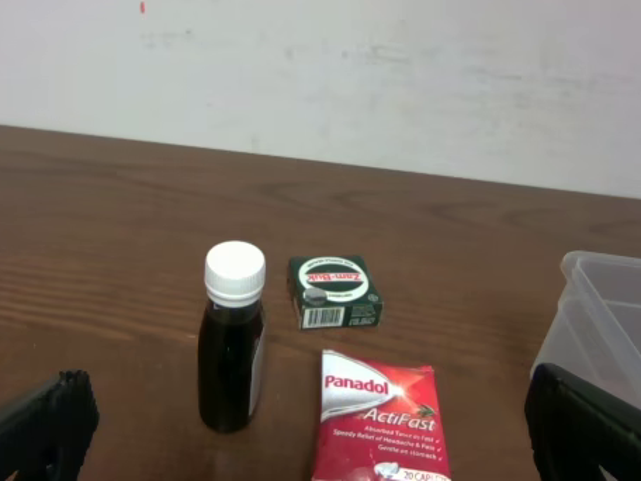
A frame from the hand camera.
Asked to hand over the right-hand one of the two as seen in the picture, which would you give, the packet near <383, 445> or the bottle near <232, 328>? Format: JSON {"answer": "the packet"}
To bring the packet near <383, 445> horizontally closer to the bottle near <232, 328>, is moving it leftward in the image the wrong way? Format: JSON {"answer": "no"}
